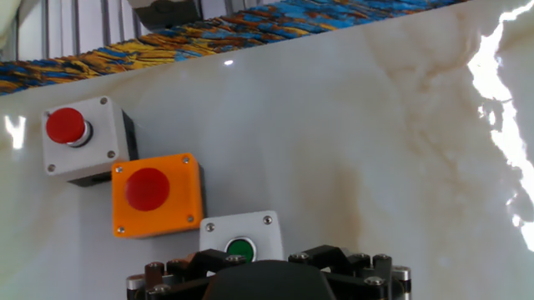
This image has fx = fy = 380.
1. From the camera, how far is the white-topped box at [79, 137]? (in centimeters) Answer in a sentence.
From the viewpoint of this photo, the white-topped box at [79, 137] is 35.6 cm away.
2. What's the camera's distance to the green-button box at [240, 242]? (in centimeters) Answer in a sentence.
The green-button box at [240, 242] appears at a camera distance of 33.1 cm.
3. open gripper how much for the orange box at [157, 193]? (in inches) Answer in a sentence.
The true width of the orange box at [157, 193] is 3.3 in.
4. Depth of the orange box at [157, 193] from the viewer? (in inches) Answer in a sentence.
Looking through the camera, the orange box at [157, 193] is about 13.6 in away.
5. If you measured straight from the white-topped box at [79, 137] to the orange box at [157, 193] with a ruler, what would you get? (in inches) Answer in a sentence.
The direct distance between the white-topped box at [79, 137] and the orange box at [157, 193] works out to 3.7 in.
